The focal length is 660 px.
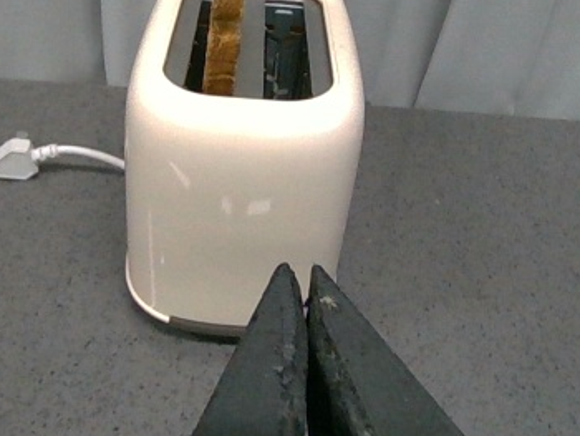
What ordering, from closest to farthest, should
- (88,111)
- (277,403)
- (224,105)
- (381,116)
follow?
(277,403) < (224,105) < (88,111) < (381,116)

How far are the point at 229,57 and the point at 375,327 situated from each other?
0.207m

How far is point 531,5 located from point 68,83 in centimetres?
42.6

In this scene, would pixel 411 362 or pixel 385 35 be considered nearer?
pixel 411 362

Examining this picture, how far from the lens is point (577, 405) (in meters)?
0.412

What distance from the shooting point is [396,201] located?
0.540 m

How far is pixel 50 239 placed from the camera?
0.458 metres

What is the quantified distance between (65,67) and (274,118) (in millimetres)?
378

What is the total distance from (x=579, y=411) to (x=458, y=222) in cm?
16.6

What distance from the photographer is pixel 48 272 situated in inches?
17.07

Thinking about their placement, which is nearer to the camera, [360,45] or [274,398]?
[274,398]

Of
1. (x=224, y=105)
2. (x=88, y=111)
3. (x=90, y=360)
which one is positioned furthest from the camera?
(x=88, y=111)

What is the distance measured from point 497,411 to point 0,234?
0.343 metres

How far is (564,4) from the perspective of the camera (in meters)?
0.584

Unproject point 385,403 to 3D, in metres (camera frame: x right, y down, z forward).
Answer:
(0.010, 0.020, 0.073)

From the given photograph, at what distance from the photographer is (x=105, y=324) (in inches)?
16.06

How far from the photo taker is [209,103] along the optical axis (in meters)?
0.315

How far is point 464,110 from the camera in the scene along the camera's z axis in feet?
2.145

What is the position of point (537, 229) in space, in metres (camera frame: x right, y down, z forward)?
(0.191, 0.008, 0.534)

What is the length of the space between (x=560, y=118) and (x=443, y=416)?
25.75 inches

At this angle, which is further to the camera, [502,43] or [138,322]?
[502,43]

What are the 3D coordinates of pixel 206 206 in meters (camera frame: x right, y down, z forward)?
(-0.043, -0.006, 0.339)

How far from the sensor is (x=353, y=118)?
335mm
